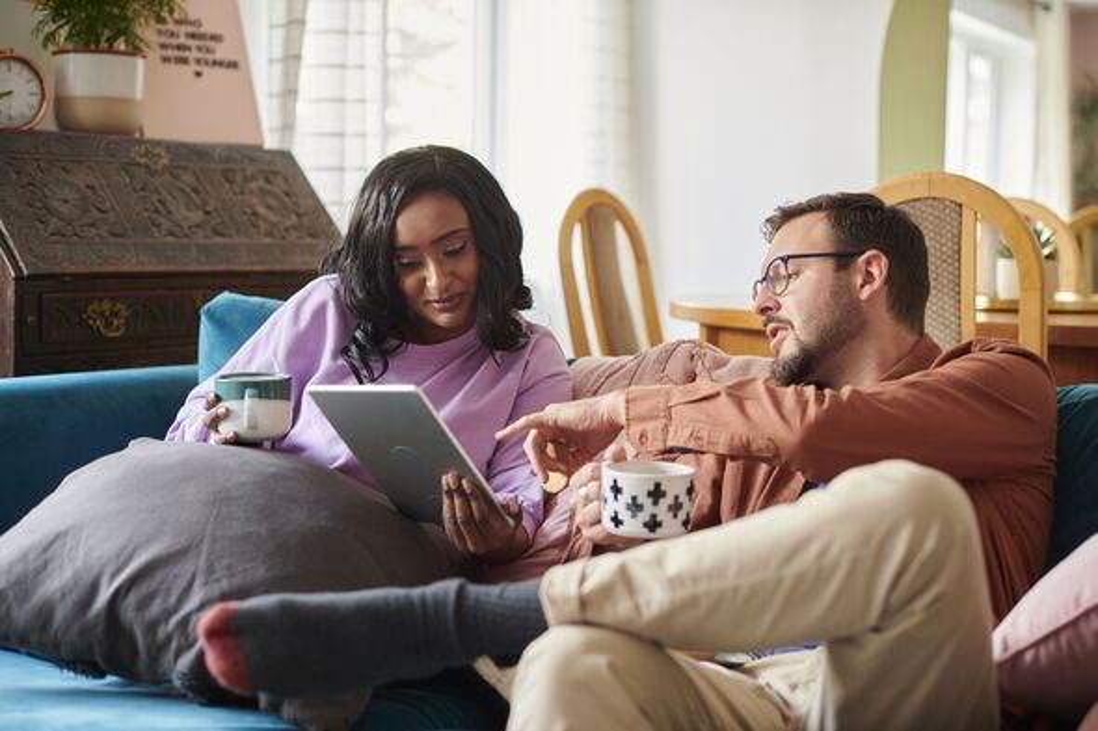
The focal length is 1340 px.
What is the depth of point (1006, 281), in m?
3.561
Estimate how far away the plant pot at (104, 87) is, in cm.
291.6
